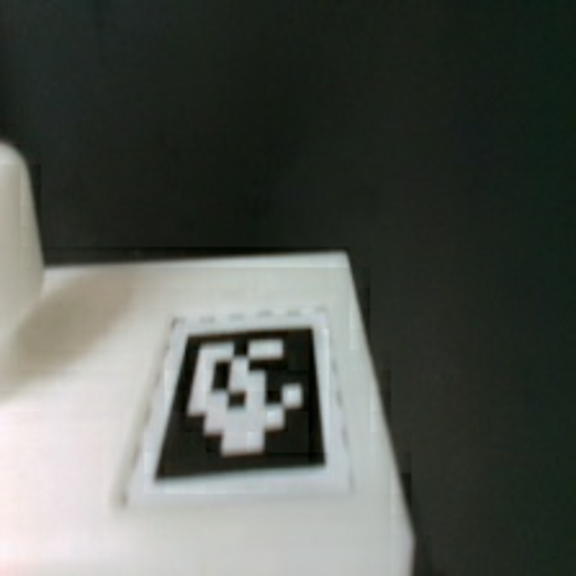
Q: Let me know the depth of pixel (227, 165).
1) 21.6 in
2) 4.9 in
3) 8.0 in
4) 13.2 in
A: 2) 4.9 in
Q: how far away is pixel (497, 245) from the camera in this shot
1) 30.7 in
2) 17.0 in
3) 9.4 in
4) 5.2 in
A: 4) 5.2 in
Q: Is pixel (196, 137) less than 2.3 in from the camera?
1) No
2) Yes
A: 1) No
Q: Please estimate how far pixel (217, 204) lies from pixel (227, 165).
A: 0.3 in.
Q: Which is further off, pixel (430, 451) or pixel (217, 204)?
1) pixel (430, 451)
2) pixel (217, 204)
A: 1) pixel (430, 451)
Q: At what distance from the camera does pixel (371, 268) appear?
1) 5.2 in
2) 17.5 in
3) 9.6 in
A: 1) 5.2 in
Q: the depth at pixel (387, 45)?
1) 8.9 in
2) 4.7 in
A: 2) 4.7 in
